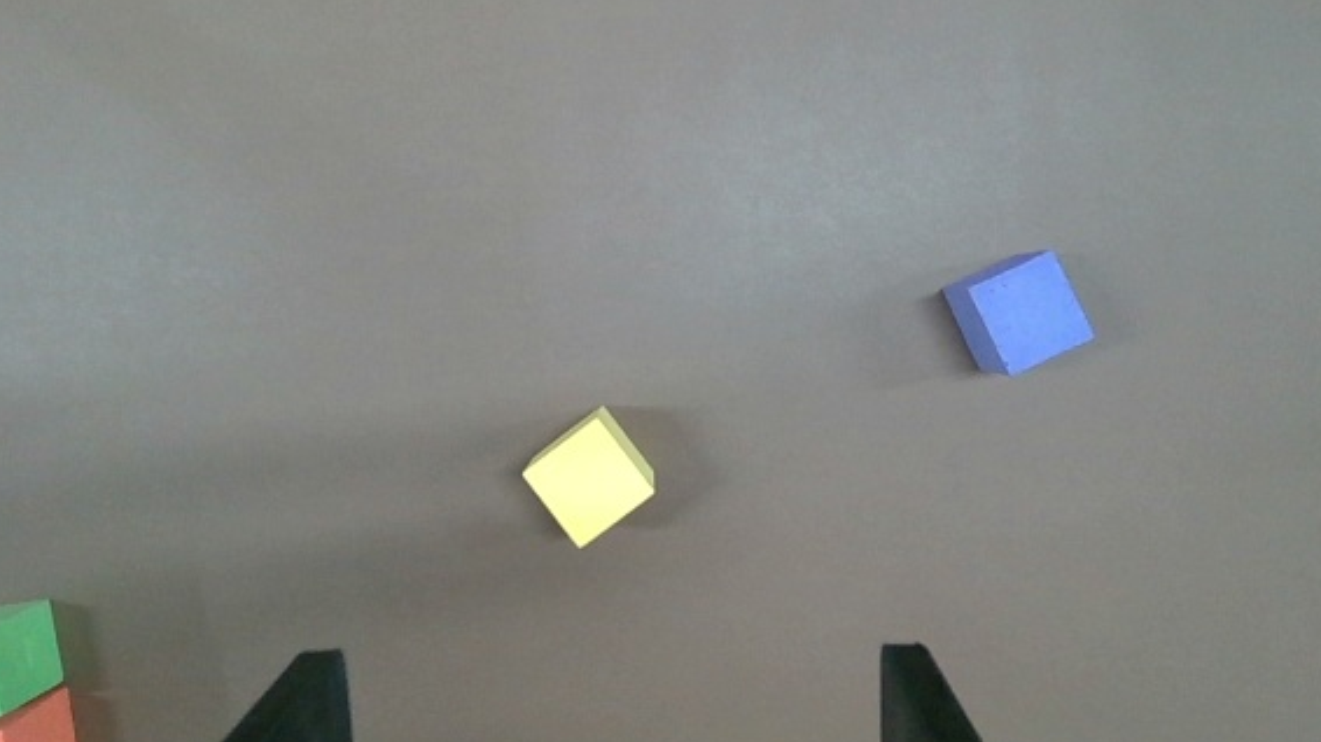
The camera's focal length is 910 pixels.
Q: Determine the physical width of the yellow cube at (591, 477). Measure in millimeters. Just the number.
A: 67
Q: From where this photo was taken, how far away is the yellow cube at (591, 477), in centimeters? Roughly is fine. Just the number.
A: 56
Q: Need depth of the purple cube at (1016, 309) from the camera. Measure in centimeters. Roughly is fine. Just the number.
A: 56
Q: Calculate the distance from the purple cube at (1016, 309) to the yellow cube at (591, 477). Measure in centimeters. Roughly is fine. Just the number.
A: 28
